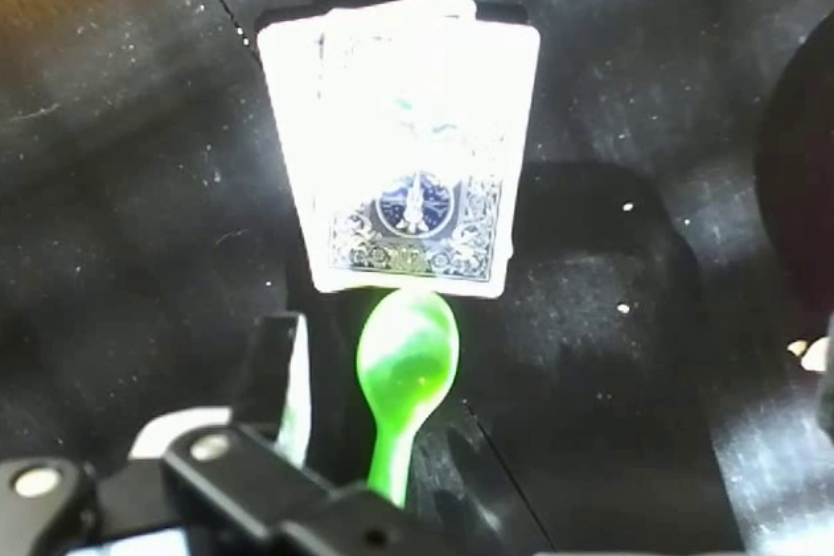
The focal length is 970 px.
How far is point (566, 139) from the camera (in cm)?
29.9
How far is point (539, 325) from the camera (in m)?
0.324
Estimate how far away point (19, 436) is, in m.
0.354
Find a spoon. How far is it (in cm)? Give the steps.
Pixel: (410, 367)
Edges: (357, 379), (437, 406)
Apparent size = √((437 − 357)² + (406 − 379)²) = 84 px
True size ≈ 2.8 cm
Distance from the camera = focal length × true size / apparent size = 970 × 2.8 / 84 = 32.3 cm
